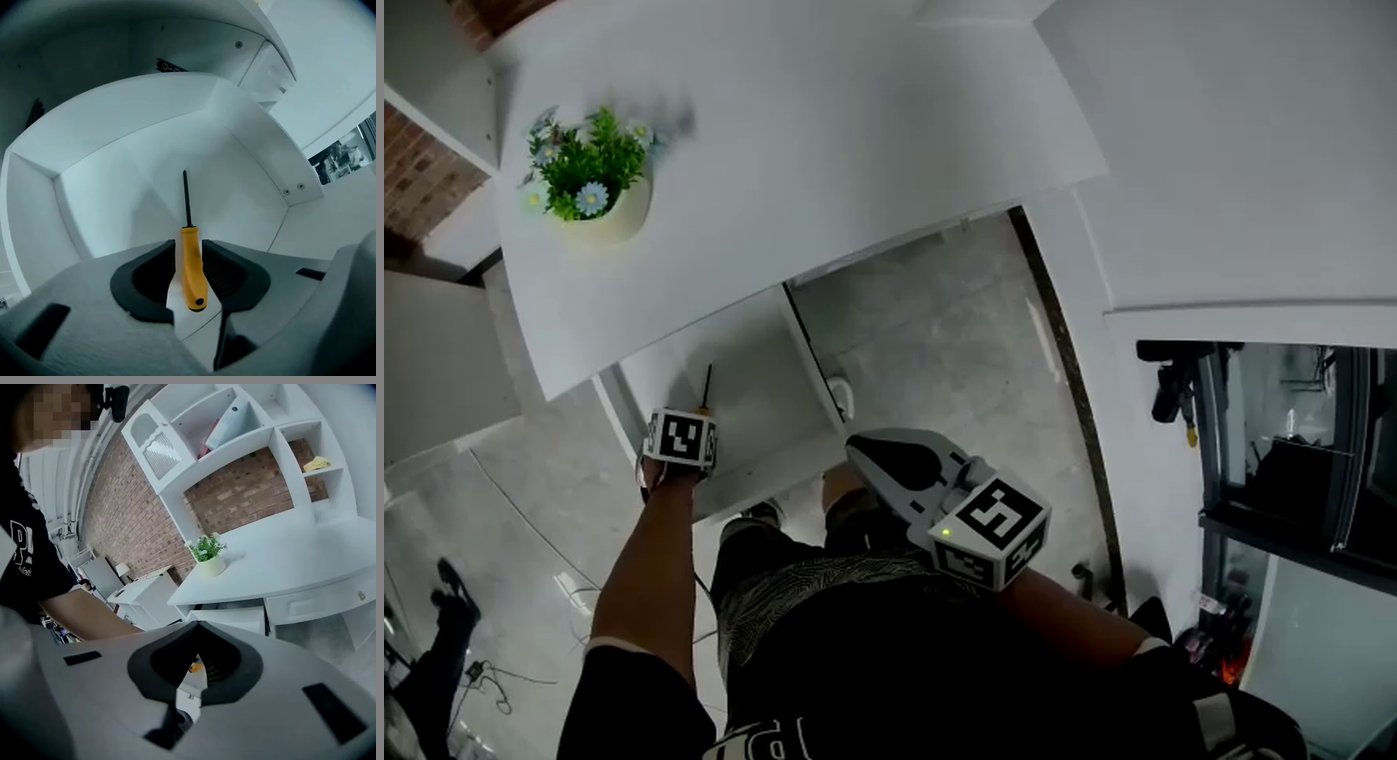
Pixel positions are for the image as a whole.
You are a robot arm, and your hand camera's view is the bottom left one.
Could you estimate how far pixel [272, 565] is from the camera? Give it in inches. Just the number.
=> 12.2
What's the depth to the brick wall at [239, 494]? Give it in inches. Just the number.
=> 24.3
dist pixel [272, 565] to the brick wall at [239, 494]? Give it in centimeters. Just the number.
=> 61.1
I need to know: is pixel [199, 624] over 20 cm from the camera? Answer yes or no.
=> No
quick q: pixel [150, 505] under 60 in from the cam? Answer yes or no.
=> Yes
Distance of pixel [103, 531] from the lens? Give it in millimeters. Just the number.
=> 1667
